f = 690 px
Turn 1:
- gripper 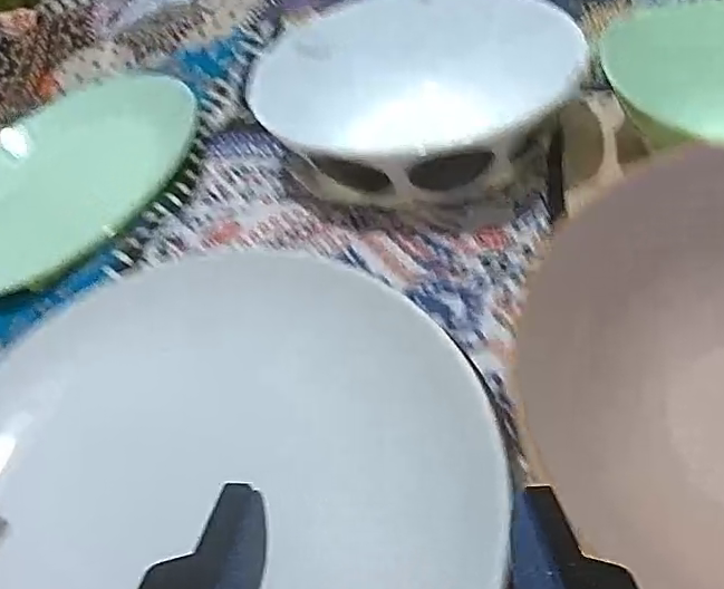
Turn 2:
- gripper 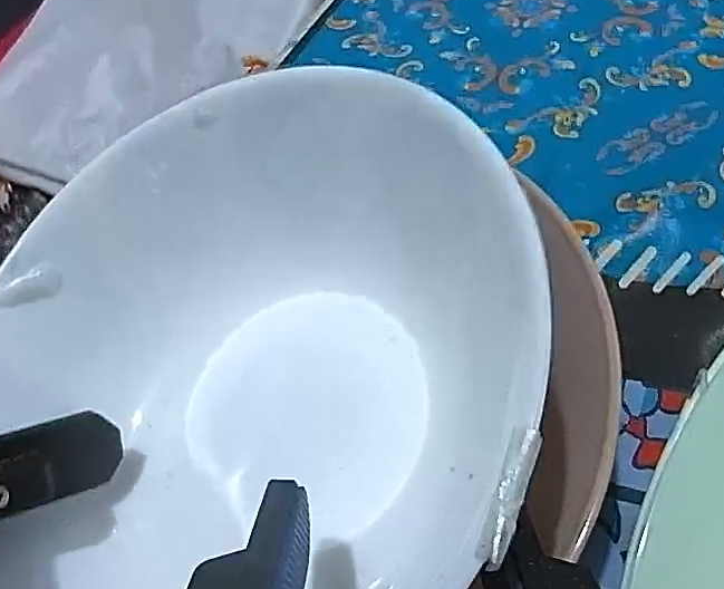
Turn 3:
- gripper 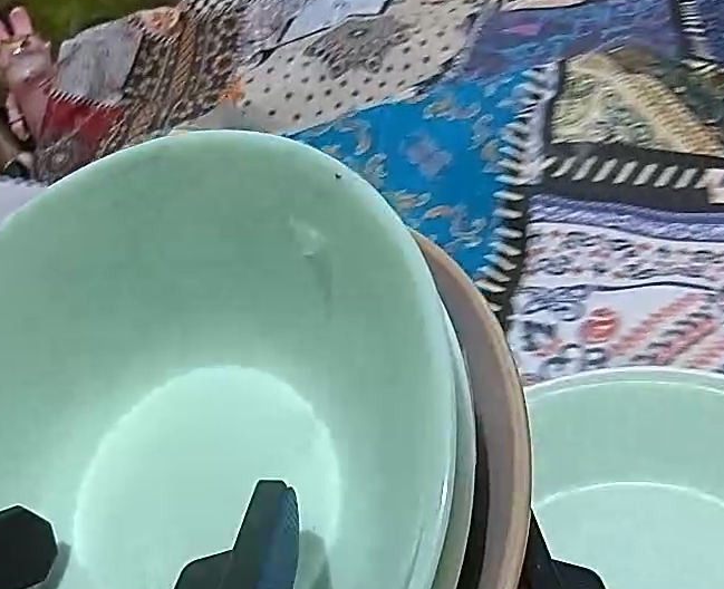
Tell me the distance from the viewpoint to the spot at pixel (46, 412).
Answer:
159 millimetres.
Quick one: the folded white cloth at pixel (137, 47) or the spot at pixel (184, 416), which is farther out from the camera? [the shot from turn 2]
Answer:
The folded white cloth at pixel (137, 47).
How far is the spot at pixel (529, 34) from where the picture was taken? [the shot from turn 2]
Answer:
258 millimetres.
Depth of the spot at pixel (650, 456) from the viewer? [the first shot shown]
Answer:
182 millimetres.
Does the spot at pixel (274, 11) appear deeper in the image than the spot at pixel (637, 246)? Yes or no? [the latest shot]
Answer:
Yes.
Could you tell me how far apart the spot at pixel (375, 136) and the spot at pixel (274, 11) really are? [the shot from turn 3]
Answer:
671 millimetres.
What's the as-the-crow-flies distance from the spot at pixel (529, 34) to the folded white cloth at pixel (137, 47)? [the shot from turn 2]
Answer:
525 millimetres.
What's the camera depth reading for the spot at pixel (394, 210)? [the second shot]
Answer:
149 millimetres.
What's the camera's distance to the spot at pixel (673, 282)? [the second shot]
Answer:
174 millimetres.
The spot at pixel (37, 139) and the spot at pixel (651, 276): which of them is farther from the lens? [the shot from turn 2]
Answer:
The spot at pixel (37, 139).
